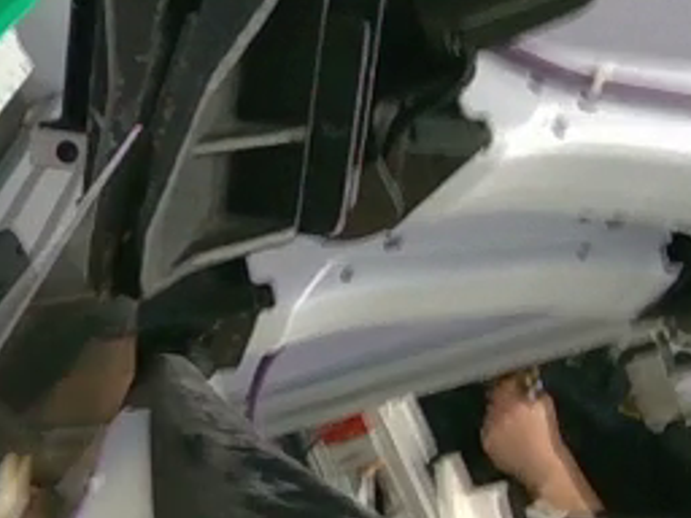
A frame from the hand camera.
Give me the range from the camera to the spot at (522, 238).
about 0.539 metres
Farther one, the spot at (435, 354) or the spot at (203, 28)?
the spot at (435, 354)
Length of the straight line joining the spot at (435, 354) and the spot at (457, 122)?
about 0.456 metres
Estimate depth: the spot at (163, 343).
about 0.497 metres
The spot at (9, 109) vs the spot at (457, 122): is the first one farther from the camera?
yes
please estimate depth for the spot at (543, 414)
about 1.465 metres
